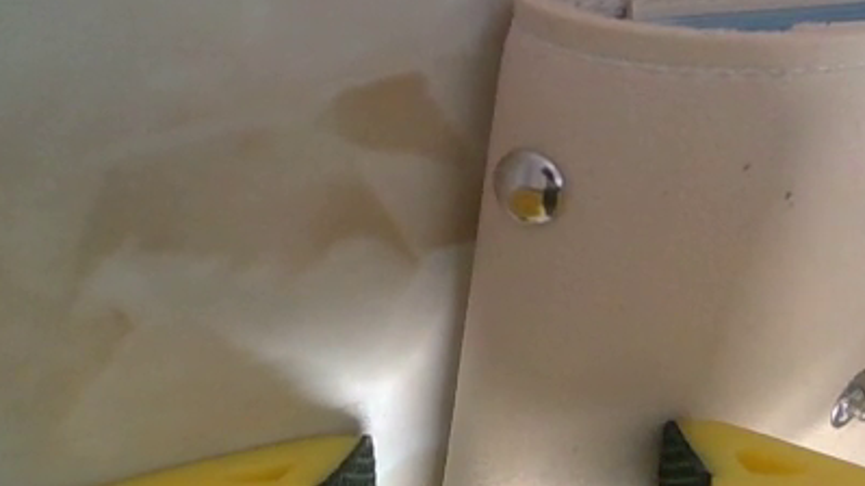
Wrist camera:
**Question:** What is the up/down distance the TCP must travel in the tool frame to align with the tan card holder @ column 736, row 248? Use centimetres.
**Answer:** It's 2.9 centimetres up.

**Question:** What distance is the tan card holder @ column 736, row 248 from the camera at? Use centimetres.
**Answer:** I'd say 7.9 centimetres.

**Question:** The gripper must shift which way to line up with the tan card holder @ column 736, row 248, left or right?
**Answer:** Right, that's it.

